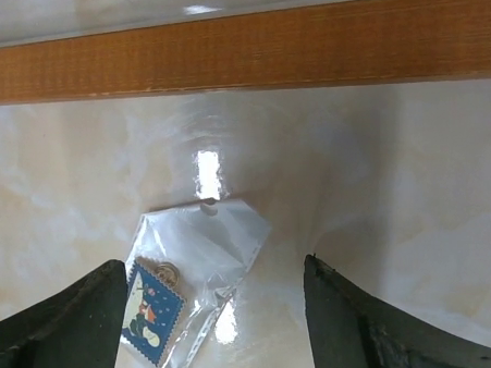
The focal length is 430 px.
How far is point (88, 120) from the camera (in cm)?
17.4
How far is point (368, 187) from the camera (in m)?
0.14
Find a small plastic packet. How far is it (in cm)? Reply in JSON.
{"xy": [194, 252], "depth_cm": 16.8}
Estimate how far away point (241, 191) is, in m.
0.15
